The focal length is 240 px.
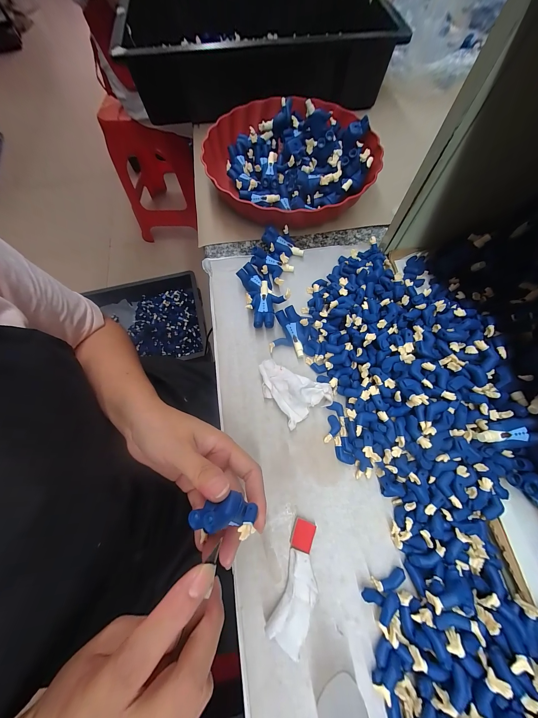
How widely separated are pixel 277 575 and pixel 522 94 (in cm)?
42.3

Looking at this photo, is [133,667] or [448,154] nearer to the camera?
[133,667]

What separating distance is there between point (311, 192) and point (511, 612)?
45.5cm

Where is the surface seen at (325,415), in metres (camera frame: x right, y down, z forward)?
(0.060, 0.060, 0.255)

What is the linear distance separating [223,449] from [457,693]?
0.224 meters

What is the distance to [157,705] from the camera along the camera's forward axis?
0.357ft

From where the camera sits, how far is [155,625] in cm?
10.9

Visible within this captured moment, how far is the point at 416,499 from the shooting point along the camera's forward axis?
0.212 m

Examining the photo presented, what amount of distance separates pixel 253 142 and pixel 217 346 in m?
0.318

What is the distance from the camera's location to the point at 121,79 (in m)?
0.730

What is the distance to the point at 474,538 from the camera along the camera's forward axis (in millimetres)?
201

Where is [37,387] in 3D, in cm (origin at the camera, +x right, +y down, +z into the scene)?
(-17.1, 2.1, 17.7)

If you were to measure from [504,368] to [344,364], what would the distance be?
13.4 cm

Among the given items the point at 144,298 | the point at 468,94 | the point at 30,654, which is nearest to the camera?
the point at 30,654

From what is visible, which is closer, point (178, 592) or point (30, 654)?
point (178, 592)

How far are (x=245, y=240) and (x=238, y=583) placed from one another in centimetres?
38.1

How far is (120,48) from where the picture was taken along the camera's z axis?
34.2cm

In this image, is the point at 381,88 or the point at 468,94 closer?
the point at 468,94

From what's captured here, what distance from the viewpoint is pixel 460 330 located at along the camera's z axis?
214mm

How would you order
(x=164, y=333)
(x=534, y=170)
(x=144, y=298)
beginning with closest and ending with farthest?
(x=534, y=170), (x=164, y=333), (x=144, y=298)

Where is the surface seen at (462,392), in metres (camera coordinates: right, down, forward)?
(0.172, 0.030, 0.212)

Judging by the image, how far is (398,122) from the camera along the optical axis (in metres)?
0.478

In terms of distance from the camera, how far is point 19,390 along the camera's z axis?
0.167 m
